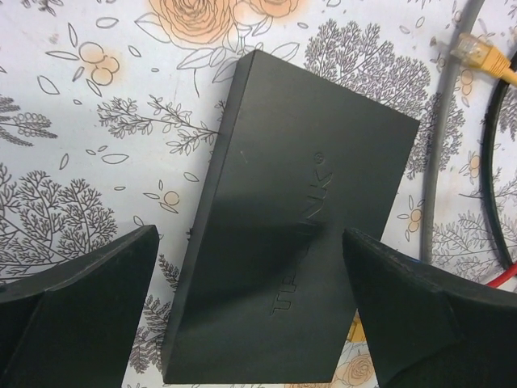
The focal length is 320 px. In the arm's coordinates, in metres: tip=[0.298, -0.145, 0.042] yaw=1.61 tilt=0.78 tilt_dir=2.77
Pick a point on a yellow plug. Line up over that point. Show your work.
Yellow plug: pixel (477, 54)
Going straight down, the gripper lands at: (249, 235)
Error right in the image: about 0.150 m
Error up in the image: about 0.096 m
Image right, in the arm's axes = (cos(yaw), sin(yaw)) = (cos(1.61), sin(1.61)) = (-0.039, 0.999)
Image up, in the arm's axes = (-sin(yaw), cos(yaw)) = (-0.999, -0.039)
Move = error right * image right + error up * image up = 0.150 * (-0.039, 0.999) + 0.096 * (-0.999, -0.039) = (-0.102, 0.146) m
Target = tip + move = (0.298, -0.145) + (-0.102, 0.146) = (0.196, 0.001) m
Length of the move = sqrt((-0.102)^2 + 0.146^2) = 0.178 m
Already lined up (within 0.02 m)? 0.178 >= 0.02, so no
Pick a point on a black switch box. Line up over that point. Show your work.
Black switch box: pixel (309, 158)
Going straight down, the gripper lands at: (249, 235)
Error right in the image: about 0.029 m
Error up in the image: about 0.036 m
Image right, in the arm's axes = (cos(yaw), sin(yaw)) = (cos(1.61), sin(1.61)) = (-0.039, 0.999)
Image up, in the arm's axes = (-sin(yaw), cos(yaw)) = (-0.999, -0.039)
Move = error right * image right + error up * image up = 0.029 * (-0.039, 0.999) + 0.036 * (-0.999, -0.039) = (-0.037, 0.028) m
Target = tip + move = (0.298, -0.145) + (-0.037, 0.028) = (0.261, -0.117) m
Length of the move = sqrt((-0.037)^2 + 0.028^2) = 0.046 m
Already lined up (within 0.02 m)? 0.046 >= 0.02, so no
